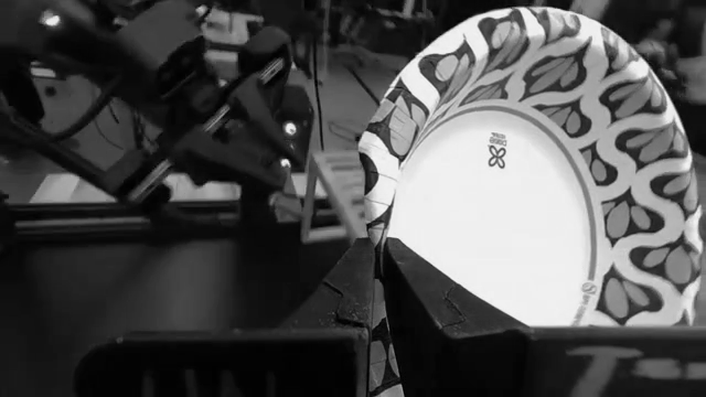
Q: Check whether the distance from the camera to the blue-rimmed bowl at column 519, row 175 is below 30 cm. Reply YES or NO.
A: YES
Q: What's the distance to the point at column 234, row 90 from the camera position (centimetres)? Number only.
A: 27
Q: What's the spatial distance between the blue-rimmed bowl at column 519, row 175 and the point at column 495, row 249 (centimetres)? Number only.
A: 3
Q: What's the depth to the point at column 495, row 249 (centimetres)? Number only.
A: 15
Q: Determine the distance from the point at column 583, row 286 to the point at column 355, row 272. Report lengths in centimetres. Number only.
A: 13
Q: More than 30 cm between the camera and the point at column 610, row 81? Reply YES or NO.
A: NO
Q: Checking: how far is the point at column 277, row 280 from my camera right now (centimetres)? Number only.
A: 57
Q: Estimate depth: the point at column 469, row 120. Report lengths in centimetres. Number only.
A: 14
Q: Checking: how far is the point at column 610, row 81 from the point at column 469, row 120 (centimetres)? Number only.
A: 6
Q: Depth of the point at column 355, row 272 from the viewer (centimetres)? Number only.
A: 8
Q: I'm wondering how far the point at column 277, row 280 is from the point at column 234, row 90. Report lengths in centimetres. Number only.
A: 37
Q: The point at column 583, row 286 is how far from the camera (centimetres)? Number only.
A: 16
